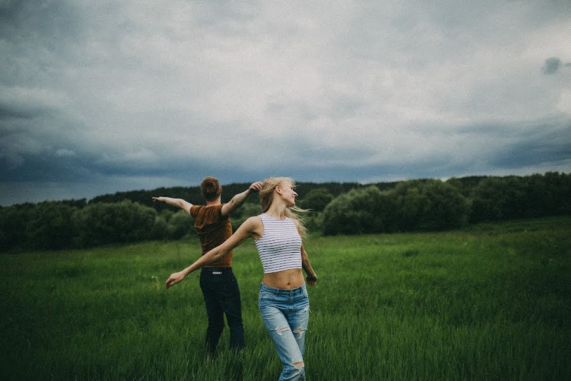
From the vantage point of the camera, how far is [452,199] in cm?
6212

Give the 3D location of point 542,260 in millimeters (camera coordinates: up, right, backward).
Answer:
(-2317, 8483, -10039)

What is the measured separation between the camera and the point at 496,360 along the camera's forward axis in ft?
12.5

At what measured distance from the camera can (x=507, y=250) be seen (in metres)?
13.4

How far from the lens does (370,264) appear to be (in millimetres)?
12461

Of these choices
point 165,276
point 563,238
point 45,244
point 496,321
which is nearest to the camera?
point 496,321

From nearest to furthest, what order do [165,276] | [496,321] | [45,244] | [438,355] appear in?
[438,355], [496,321], [165,276], [45,244]

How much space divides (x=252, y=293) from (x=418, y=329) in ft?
15.9

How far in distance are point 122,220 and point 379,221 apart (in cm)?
5912

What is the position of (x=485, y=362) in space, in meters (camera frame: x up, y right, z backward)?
(-2.17, 2.52, -3.83)

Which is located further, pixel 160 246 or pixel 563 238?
pixel 160 246

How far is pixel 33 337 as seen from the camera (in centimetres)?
535

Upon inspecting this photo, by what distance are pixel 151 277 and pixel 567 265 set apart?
1387 cm

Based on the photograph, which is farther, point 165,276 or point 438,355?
point 165,276

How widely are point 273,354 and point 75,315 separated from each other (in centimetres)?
536

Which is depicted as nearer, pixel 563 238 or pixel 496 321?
pixel 496 321

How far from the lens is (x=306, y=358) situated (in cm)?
399

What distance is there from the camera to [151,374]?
3668 millimetres

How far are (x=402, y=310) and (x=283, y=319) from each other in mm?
4497

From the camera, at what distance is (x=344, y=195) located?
69438 millimetres

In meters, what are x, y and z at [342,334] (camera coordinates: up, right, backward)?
(-2.37, 0.94, -5.00)

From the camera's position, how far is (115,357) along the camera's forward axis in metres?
4.07

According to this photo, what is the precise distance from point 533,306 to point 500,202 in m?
71.6
